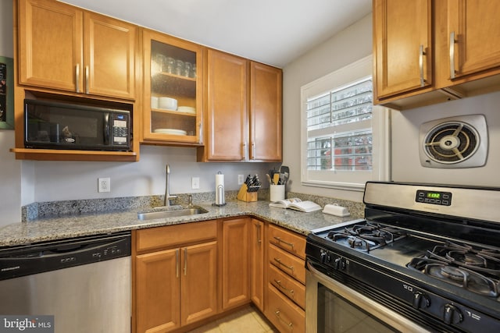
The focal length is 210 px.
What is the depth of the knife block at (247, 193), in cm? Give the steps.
Endpoints: (237, 193), (257, 193)
Real size ~ 21.5 cm
Size in the image = 257 - 237 = 20 px
Distance from the camera = focal length * real size / size in the image = 210 * 21.5 / 20 = 225.8 cm
